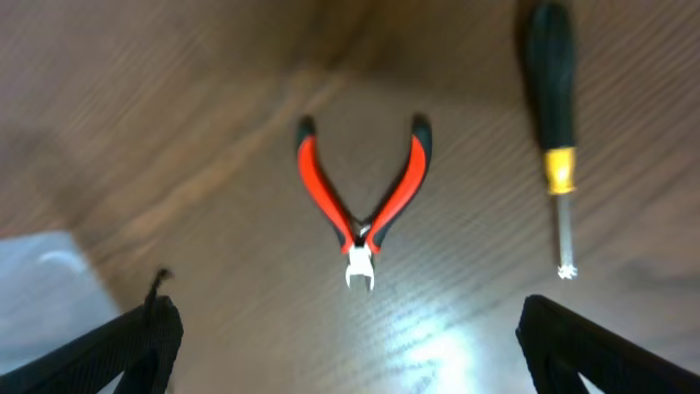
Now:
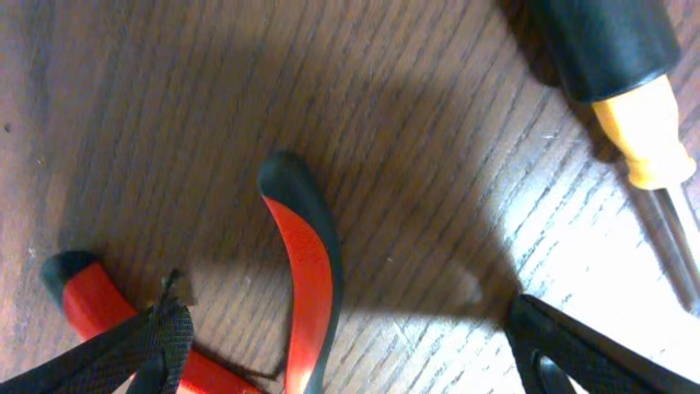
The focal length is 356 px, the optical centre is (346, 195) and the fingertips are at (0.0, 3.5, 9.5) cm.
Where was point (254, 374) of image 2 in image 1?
[354, 219]
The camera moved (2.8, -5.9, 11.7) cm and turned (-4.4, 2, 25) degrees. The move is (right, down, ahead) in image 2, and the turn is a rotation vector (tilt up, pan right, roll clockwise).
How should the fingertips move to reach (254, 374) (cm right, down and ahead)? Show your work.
Match in image 1: (354, 219)
Lens distortion: small
With the camera's turn undone = (354, 219) rotated by (4.4, -2, -25) degrees = (345, 190)
Parallax in y = 190 - 374 = -184 px
Pixels from centre = 190 - 195 = -5 px
Depth = (focal length × move down - pixels from centre × move ahead) / parallax = (356 × (-5.9) - (-5) × 11.7) / (-184) = (-2100.4 - (-58.5)) / (-184) = -2041.9 / (-184) = 11.1 cm
Right of the camera = (x - centre x) × depth / focal length = (254 - 346) × 11.1 / 356 = -2.9 cm
Down from the camera = (y - centre y) × depth / focal length = (374 - 195) × 11.1 / 356 = 5.6 cm
From the fingertips = (right, down, depth) - fingertips = (-2.9, 5.6, 11.1) - (0.0, 3.5, 9.5) = (-2.9, 2.1, 1.6) cm
Between the fingers? no
